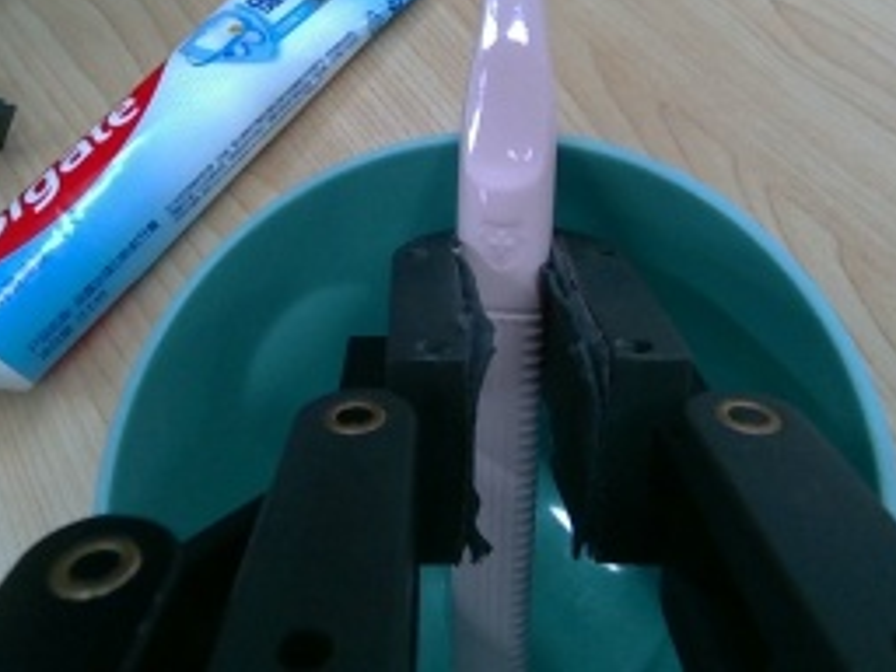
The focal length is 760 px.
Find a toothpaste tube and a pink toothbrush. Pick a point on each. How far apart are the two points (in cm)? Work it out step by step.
Toothpaste tube: pixel (64, 250), depth ≈ 19.8 cm
Pink toothbrush: pixel (505, 145), depth ≈ 9.2 cm
Difference in the image plane ≈ 10.6 cm
Depth difference = 19.8 − 9.2 = 10.6 cm
Distance = √(difference in the image plane² + depth difference²) = √(10.6² + 10.6²) = 15.0 cm
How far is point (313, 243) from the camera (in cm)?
10.4
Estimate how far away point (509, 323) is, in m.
0.10
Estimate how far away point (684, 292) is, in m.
0.13
